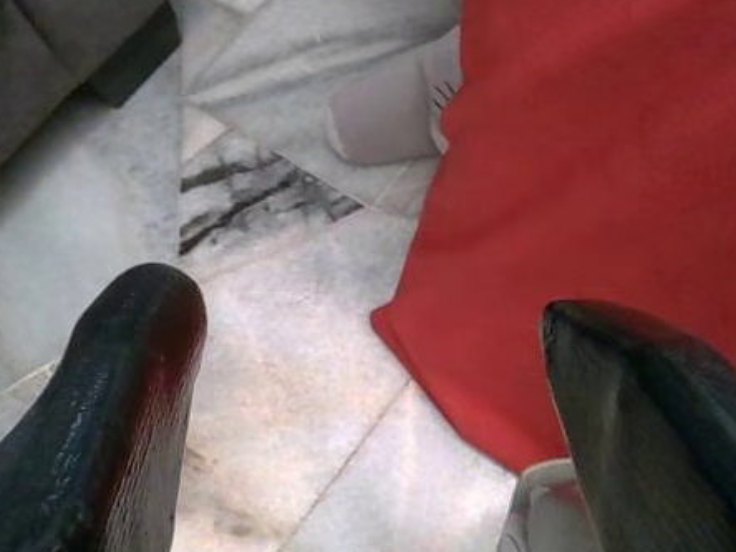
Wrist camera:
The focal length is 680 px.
Weighing pixel (62, 222) against pixel (612, 2) for camera distance, the nearer is pixel (612, 2).
Weighing pixel (282, 343) against pixel (708, 93) for camera distance, the nearer is pixel (708, 93).
Weighing pixel (242, 496) against pixel (380, 181) for camera distance, the nearer is pixel (242, 496).
Measured from the camera, pixel (300, 254) is 688 mm away.
Pixel (242, 496) and pixel (708, 93) are 496 mm apart.
